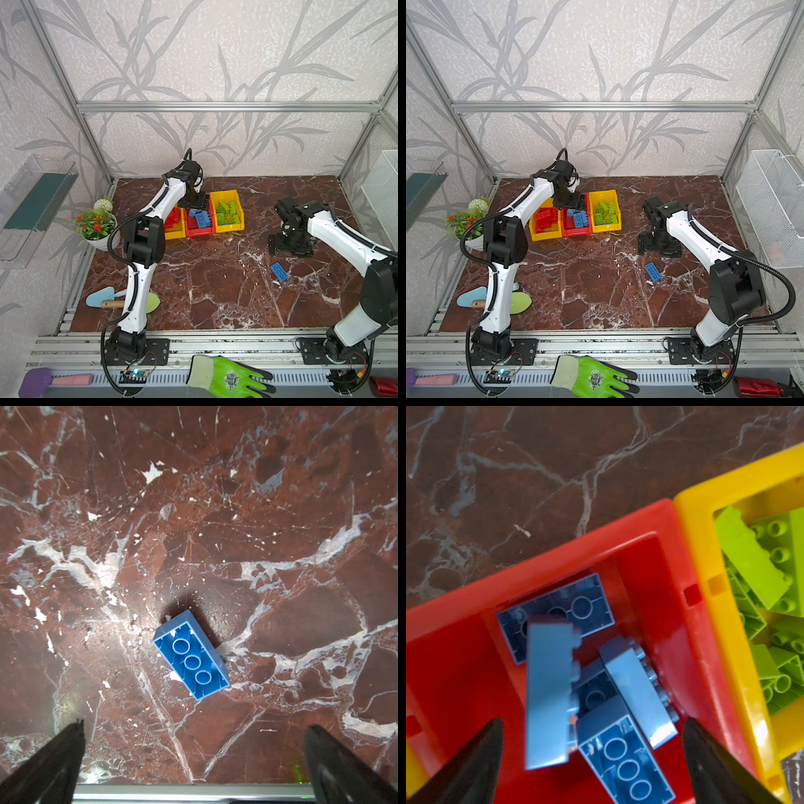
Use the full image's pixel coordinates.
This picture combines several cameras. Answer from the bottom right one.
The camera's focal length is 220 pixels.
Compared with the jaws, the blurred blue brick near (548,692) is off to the left.
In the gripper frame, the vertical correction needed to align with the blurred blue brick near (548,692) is 0.5 centimetres up.
